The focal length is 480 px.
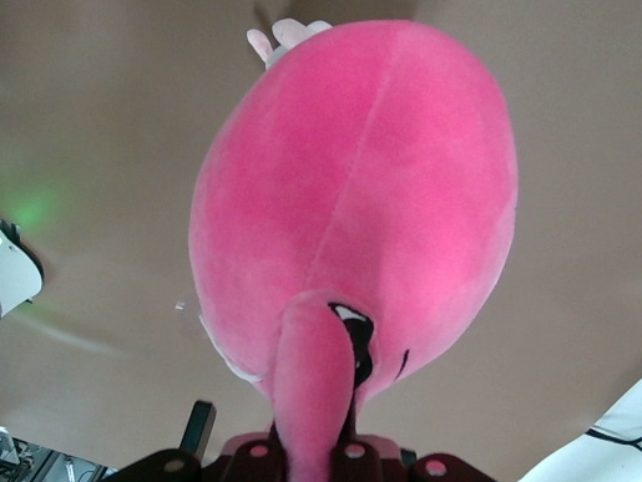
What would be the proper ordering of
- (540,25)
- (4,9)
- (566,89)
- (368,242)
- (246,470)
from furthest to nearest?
(4,9) → (566,89) → (540,25) → (368,242) → (246,470)

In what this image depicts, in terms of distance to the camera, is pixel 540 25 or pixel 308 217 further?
pixel 540 25

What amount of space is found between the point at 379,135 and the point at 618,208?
0.477m

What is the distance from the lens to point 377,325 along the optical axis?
0.537 feet

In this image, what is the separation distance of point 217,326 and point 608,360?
0.695 m

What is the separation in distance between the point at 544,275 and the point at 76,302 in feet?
2.530

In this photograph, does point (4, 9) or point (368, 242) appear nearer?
point (368, 242)

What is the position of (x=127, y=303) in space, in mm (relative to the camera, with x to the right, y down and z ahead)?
(-329, 107, 841)

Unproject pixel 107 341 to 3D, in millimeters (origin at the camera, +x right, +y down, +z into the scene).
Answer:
(-401, 191, 927)

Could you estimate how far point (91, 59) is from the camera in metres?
0.573

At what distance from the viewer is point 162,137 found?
617 millimetres

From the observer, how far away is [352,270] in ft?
0.558

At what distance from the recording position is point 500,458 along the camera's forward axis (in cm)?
89.2

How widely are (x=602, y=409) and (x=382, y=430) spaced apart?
391 millimetres

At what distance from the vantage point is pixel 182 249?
731mm

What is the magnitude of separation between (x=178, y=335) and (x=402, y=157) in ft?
2.512

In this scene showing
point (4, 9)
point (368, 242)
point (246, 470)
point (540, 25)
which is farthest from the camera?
point (4, 9)

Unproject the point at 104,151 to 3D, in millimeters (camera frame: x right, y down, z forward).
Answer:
(-284, -118, 652)

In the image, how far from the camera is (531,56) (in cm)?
46.1

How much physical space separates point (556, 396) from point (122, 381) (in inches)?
32.72

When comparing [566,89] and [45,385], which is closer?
[566,89]

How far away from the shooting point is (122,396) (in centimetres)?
104.6

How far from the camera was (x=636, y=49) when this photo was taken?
43.4 cm
